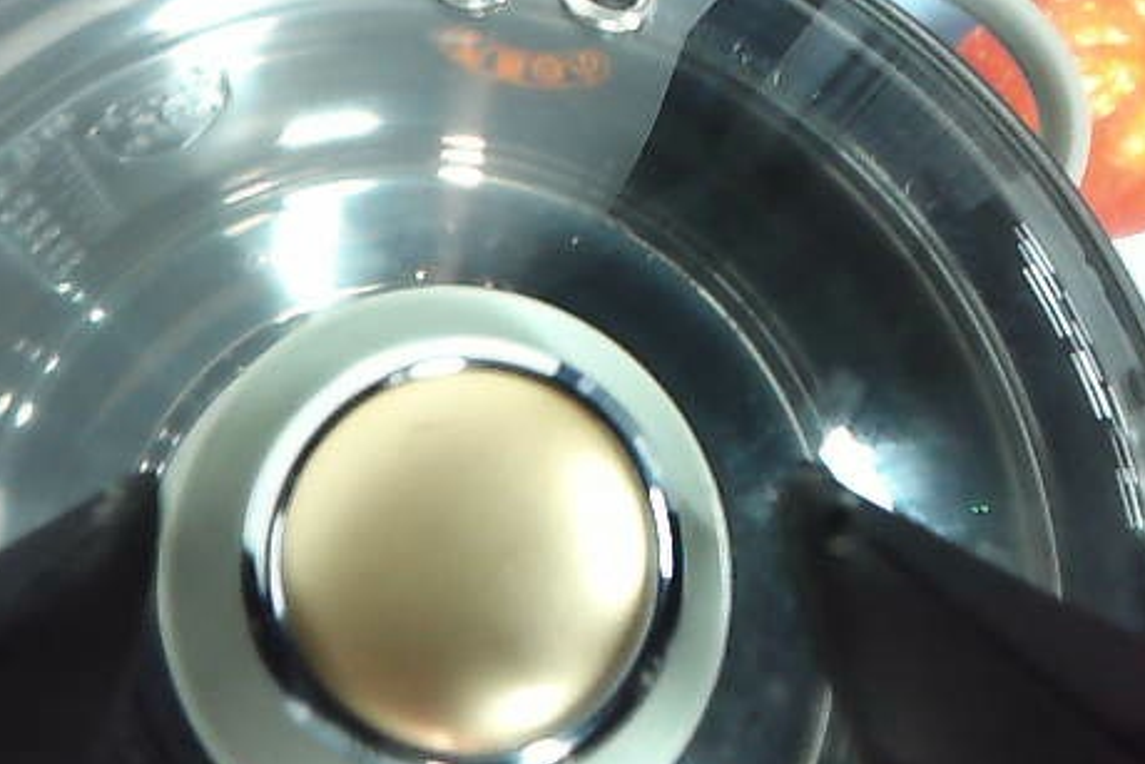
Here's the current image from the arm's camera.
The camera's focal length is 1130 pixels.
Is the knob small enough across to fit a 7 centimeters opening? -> Yes.
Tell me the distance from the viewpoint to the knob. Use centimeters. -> ~11.6 centimeters.
